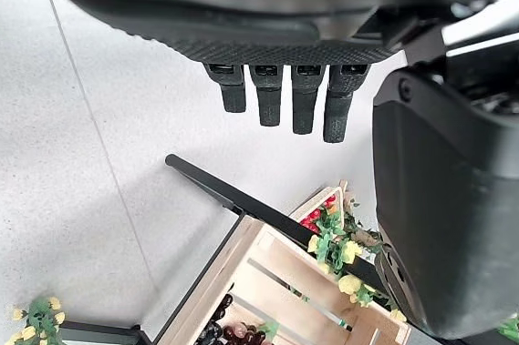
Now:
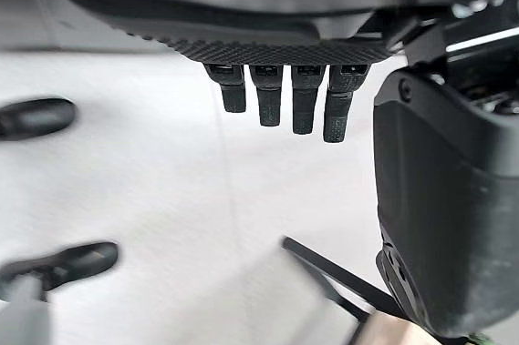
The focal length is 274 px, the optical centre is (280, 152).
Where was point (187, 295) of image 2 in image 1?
[47, 218]
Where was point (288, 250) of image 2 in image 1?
[173, 167]
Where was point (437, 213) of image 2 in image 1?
on the gripper
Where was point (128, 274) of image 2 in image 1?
out of view
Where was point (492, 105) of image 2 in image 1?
on the gripper
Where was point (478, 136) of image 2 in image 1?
on the gripper
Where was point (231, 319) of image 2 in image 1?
[110, 236]
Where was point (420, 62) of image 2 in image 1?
on the gripper
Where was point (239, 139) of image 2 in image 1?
[92, 37]
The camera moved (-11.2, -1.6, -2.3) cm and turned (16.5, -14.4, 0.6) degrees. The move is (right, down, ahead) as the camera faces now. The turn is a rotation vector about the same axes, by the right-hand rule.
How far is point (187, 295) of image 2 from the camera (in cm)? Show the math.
In image 1: (47, 218)
Lens distortion: small
Without the rotation = (47, 218) rotated by (-16.5, 14.4, -0.6) degrees = (130, 293)
Parallax in x = 130 - 187 = -57 px
Pixels from centre = 130 - 280 = -150 px
Depth = (focal length * move right - pixels from centre * move ahead) / parallax = (274 * (-11.2) - (-150) * (-2.3)) / (-57) = (-3068.8 - 345) / (-57) = -3413.8 / (-57) = 59.9 cm
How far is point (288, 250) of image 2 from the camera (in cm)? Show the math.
In image 1: (173, 167)
Lens distortion: small
Without the rotation = (173, 167) rotated by (-16.5, 14.4, -0.6) degrees = (244, 247)
Parallax in x = 244 - 288 = -44 px
Pixels from centre = 244 - 280 = -36 px
Depth = (focal length * move right - pixels from centre * move ahead) / parallax = (274 * (-11.2) - (-36) * (-2.3)) / (-44) = (-3068.8 - 82.8) / (-44) = -3151.6 / (-44) = 71.6 cm
